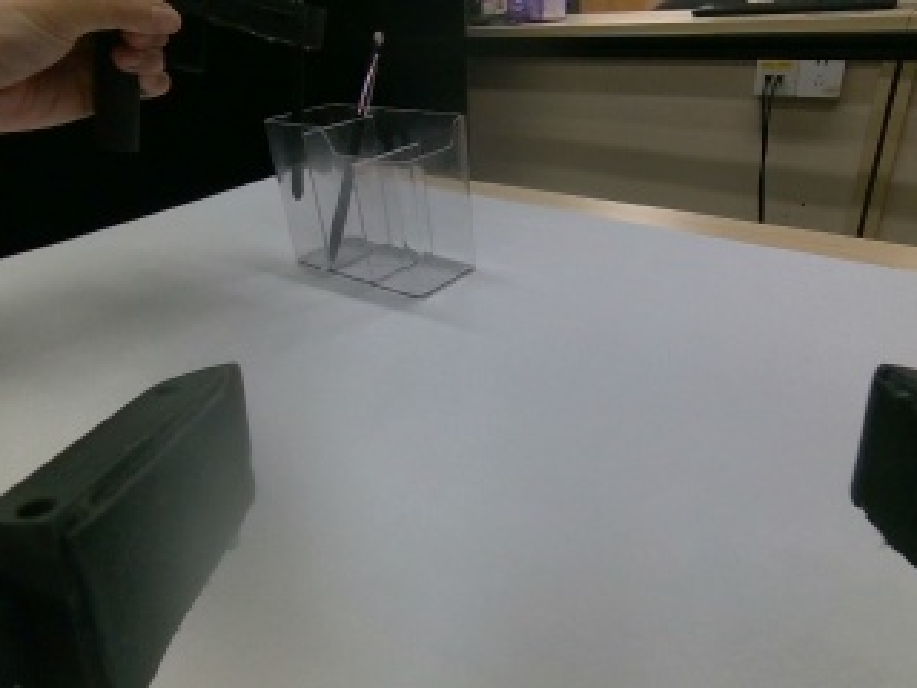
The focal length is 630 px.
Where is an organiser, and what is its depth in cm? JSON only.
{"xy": [371, 167], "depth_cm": 35.6}
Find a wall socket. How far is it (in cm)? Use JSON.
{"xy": [809, 78], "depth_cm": 127.4}
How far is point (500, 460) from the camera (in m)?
0.253
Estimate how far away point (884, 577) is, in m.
0.192
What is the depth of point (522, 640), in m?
0.182
